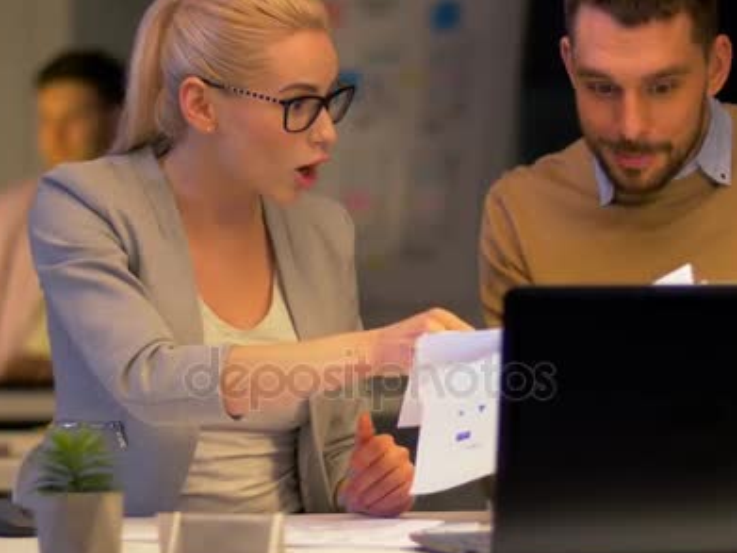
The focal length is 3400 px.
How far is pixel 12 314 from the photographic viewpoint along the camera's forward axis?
9.30 meters

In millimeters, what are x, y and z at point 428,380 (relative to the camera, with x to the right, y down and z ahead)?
(70, 121, 3960)

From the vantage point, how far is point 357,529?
14.2 feet

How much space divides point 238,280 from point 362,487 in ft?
1.72

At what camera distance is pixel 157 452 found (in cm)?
466

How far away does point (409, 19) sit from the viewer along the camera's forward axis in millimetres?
11278

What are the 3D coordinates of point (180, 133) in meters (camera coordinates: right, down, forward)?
(-0.28, -0.21, 4.99)

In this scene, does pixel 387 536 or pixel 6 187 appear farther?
pixel 6 187

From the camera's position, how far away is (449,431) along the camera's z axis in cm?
401

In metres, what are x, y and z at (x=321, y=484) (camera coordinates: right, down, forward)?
(-0.07, 0.29, 4.83)

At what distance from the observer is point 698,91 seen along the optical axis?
5.13 m

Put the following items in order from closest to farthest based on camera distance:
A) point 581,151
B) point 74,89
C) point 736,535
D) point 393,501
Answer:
point 736,535
point 393,501
point 581,151
point 74,89

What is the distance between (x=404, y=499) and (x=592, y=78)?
829 millimetres

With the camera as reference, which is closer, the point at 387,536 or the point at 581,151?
the point at 387,536

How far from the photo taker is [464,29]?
11.2 m

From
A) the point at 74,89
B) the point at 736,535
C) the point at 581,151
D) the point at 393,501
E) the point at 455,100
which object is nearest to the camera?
the point at 736,535

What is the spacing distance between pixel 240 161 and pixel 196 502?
51 centimetres

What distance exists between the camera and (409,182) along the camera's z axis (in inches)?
448

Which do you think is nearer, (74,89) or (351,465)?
(351,465)

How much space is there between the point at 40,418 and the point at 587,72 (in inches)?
147

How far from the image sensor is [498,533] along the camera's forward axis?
11.5 ft

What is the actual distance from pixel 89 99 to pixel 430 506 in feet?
15.0

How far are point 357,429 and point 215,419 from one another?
1.90 feet
